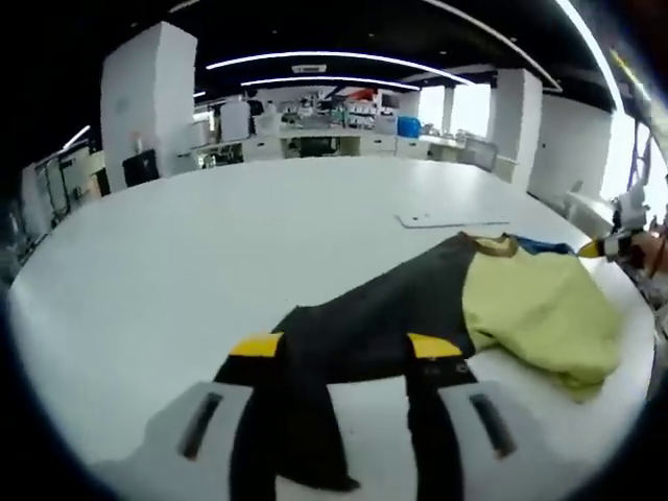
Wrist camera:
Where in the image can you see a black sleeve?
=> (x=355, y=324)
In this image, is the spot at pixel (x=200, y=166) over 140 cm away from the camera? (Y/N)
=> Y
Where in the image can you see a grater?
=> not found
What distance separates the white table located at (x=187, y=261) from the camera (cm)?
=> about 26.2 cm
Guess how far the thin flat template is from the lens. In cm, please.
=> about 39.3 cm
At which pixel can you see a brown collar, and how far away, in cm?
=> (x=495, y=245), 31.1 cm
